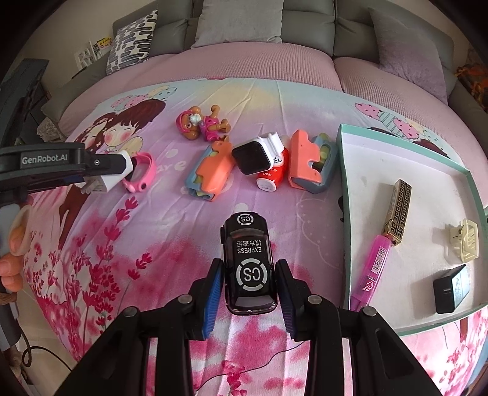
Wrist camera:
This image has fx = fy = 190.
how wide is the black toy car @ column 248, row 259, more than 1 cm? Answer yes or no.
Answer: Yes.
